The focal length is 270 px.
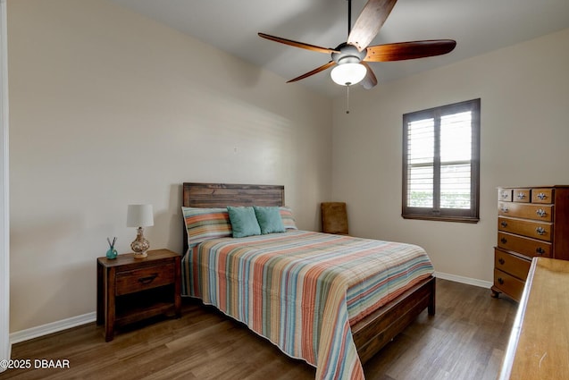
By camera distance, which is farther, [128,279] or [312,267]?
[128,279]

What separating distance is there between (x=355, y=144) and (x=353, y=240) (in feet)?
7.48

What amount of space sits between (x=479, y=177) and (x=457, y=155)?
1.27 feet

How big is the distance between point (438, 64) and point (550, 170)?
184cm

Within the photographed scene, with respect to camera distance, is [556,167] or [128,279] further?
[556,167]

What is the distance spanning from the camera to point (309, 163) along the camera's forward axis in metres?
4.65

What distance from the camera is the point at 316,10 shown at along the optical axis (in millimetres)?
2581

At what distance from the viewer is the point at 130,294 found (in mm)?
2613

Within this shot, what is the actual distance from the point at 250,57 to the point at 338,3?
1446 millimetres

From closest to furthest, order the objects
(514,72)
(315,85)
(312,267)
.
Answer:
1. (312,267)
2. (514,72)
3. (315,85)

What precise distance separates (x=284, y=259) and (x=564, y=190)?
8.17 feet

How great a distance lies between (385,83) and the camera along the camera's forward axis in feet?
14.0

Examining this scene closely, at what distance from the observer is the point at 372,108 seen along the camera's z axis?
443cm

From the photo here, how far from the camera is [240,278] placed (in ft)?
7.25

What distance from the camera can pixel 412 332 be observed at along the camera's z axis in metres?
2.27

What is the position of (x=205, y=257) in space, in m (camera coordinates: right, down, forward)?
(-0.77, 0.65, 2.62)

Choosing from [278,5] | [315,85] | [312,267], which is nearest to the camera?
[312,267]

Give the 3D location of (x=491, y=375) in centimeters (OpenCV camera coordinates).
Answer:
(131, 117, 172)

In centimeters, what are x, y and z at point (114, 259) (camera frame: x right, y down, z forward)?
(-144, 59, 230)

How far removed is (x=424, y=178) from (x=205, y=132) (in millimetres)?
3079

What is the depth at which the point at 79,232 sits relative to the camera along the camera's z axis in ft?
7.75

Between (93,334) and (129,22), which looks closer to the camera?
(93,334)

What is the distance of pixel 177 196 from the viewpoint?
9.89 ft
